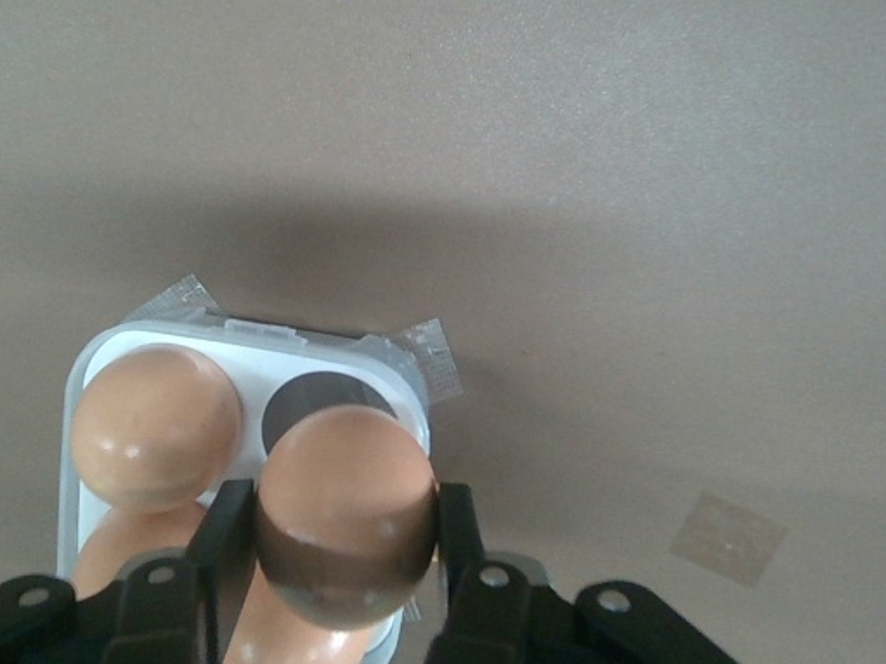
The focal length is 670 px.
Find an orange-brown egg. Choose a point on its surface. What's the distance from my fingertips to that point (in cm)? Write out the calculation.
Where the fingertips would meet: at (350, 522), depth ≈ 16.4 cm
Orange-brown egg: at (122, 536), depth ≈ 17.7 cm
Ahead = object depth - fingertip depth = 17.7 - 16.4 = 1.3 cm
Right of the fingertips ≈ -6.2 cm
Down from the fingertips ≈ 0.9 cm
Straight-line distance = √(ahead² + right² + down²) = √(1.3² + (-6.2)² + 0.9²) = 6.4 cm
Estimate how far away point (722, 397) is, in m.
0.202
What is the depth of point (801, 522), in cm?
20.6
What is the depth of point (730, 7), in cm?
18.5
